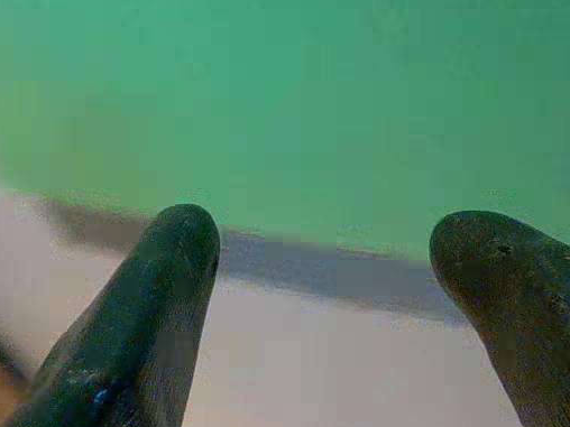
- the spot at 99,365 depth: 5.8 centimeters
- sensor-to-spot at 154,270 distance: 7.2 centimeters
- estimated depth of the spot at 153,226: 9.0 centimeters
- lens-to-spot at 154,290 distance: 6.8 centimeters
- 3D distance between the spot at 453,290 and the spot at 99,365: 6.9 centimeters
